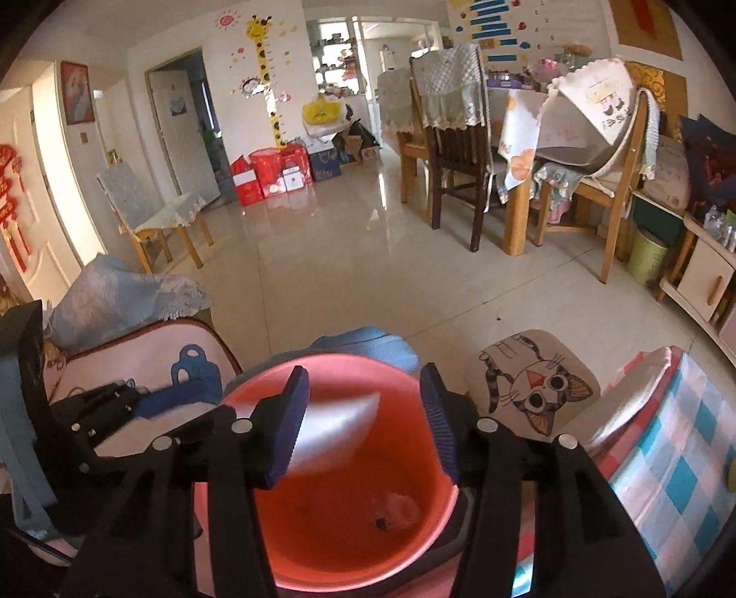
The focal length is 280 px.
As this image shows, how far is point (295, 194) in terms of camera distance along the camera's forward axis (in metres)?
2.483

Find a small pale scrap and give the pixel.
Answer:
(396,506)

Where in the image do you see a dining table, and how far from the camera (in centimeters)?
(511, 138), 82.9 centimeters

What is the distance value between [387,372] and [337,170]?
2859mm

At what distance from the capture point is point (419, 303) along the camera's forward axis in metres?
1.067

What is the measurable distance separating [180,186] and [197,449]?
3393 millimetres

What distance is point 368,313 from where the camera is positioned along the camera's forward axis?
1072mm

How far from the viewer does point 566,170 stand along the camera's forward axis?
887 millimetres

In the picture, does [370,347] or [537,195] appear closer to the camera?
[370,347]

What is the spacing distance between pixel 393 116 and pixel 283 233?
3.364 feet

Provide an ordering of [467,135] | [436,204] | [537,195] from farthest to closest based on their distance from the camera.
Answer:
[436,204]
[537,195]
[467,135]

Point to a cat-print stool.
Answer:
(534, 387)

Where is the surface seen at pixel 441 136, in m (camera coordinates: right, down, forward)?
(0.357, -0.759, 1.111)

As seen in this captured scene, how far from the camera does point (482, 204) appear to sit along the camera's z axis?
1115 millimetres

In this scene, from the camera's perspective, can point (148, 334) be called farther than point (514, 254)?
No

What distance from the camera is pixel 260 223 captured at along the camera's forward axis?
2.036 meters

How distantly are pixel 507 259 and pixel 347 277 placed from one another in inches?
29.55

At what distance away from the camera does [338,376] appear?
27.0 centimetres

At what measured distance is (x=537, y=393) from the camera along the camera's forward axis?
0.424 meters

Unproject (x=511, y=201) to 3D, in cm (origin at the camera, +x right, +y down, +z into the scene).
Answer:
(64.8, -43.6, 106.2)
